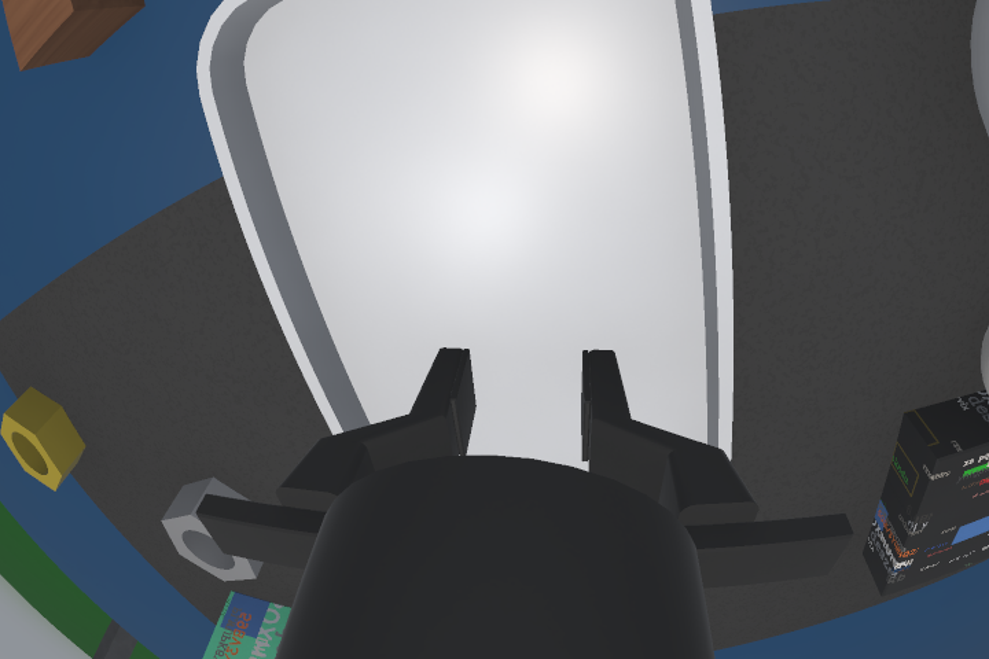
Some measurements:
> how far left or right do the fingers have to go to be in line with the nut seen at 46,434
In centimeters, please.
20.6 centimeters left
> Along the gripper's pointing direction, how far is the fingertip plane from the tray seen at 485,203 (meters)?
About 0.010 meters
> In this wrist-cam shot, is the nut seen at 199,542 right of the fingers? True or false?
False
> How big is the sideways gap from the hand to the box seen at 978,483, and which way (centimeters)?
15.1 centimeters right
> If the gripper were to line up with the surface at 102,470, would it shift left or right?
Left
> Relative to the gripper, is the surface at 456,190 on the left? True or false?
True
